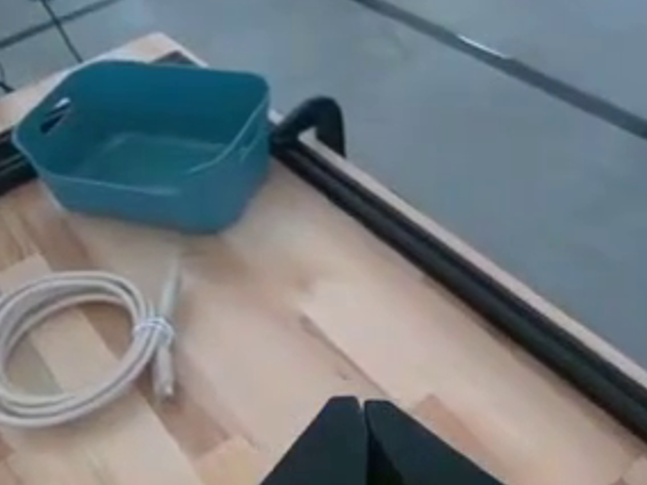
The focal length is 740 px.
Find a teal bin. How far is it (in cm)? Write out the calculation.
Pixel: (142, 140)
Opposite edges: (16, 127), (269, 159)
Size in the image = sqrt((269 - 16)^2 + (159 - 127)^2) = 255 px
Real size: about 22.4 cm
Distance = focal length * real size / size in the image = 740 * 22.4 / 255 = 65.0 cm
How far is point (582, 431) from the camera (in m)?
0.460
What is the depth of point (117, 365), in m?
0.540
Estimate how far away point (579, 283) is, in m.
1.721
